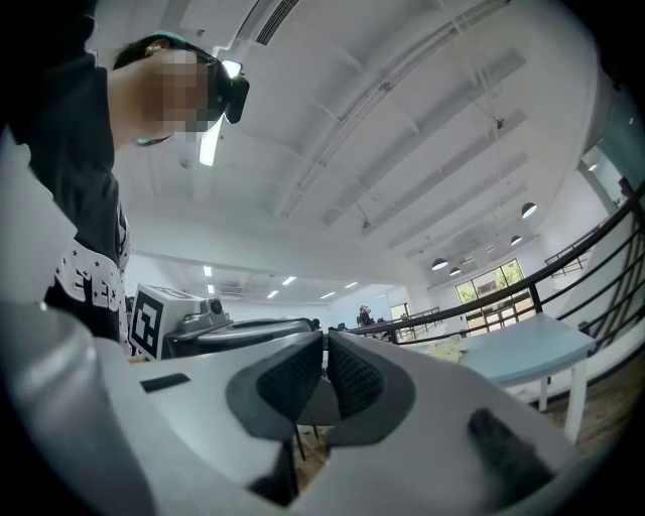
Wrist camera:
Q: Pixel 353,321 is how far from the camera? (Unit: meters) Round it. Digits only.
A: 5.67
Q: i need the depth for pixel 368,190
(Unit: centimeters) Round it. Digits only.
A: 302
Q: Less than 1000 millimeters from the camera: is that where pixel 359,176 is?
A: no
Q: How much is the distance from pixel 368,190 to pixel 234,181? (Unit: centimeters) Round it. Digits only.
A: 261
